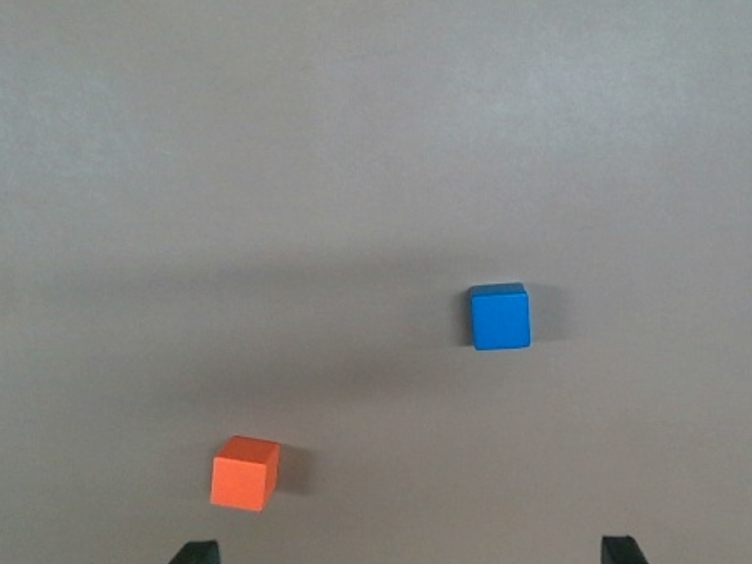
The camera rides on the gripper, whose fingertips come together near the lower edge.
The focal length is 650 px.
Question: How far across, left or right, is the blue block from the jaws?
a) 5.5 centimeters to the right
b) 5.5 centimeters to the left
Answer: a) 5.5 centimeters to the right

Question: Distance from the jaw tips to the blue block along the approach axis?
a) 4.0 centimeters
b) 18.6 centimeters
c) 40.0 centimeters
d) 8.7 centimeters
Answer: c) 40.0 centimeters

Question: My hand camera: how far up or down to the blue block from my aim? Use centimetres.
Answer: 0.8 centimeters up

